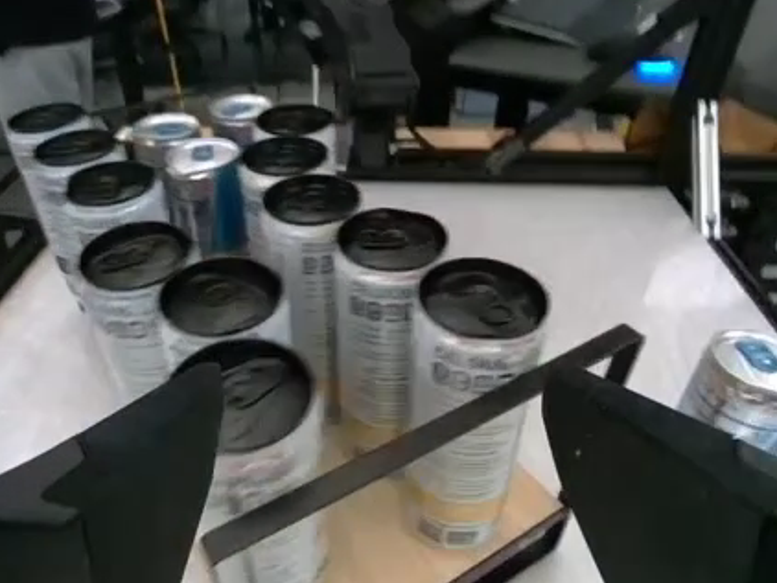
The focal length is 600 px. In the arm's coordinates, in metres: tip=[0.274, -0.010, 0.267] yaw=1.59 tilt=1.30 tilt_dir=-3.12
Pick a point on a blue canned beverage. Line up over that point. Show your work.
Blue canned beverage: at (203, 195)
Going straight down, the gripper lands: below the image
Error right in the image ≈ -0.094 m
Error up in the image ≈ 0.295 m
Image right, in the arm's axes = (cos(yaw), sin(yaw)) = (cos(1.59), sin(1.59)) = (-0.019, 1.000)
Image up, in the arm's axes = (-sin(yaw), cos(yaw)) = (-1.000, -0.019)
Move = error right · image right + error up · image up = -0.094 · (-0.019, 1.000) + 0.295 · (-1.000, -0.019) = (-0.293, -0.100) m
Target = tip + move = (0.274, -0.010) + (-0.293, -0.100) = (-0.019, -0.110) m
Length of the move = √((-0.293)² + (-0.100)²) = 0.310 m
Lined up before the move (within 0.02 m)? 0.310 ≥ 0.02, so no
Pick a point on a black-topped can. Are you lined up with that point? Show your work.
Black-topped can: at (142, 251)
Going straight down, the gripper lands: below the image
Error right in the image ≈ -0.098 m
Error up in the image ≈ 0.167 m
Image right, in the arm's axes = (cos(yaw), sin(yaw)) = (cos(1.59), sin(1.59)) = (-0.019, 1.000)
Image up, in the arm's axes = (-sin(yaw), cos(yaw)) = (-1.000, -0.019)
Move = error right · image right + error up · image up = -0.098 · (-0.019, 1.000) + 0.167 · (-1.000, -0.019) = (-0.165, -0.101) m
Target = tip + move = (0.274, -0.010) + (-0.165, -0.101) = (0.109, -0.111) m
Length of the move = √((-0.165)² + (-0.101)²) = 0.193 m
Lined up (within 0.02 m)? 0.193 ≥ 0.02, so no
